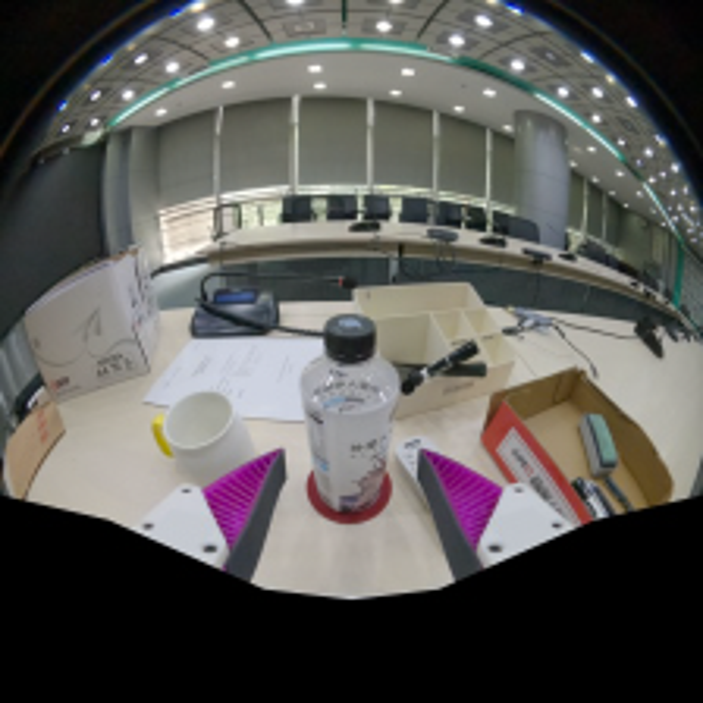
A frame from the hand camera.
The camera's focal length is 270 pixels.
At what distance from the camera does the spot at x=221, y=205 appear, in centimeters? around 382.5 cm
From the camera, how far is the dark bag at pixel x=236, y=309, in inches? around 21.8 in
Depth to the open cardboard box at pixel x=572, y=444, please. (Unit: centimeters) around 28.3 cm
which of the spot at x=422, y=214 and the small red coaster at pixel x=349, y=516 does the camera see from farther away the spot at x=422, y=214
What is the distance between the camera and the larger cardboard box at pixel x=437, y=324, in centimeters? around 39.5 cm
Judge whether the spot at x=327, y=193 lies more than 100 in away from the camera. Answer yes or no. yes
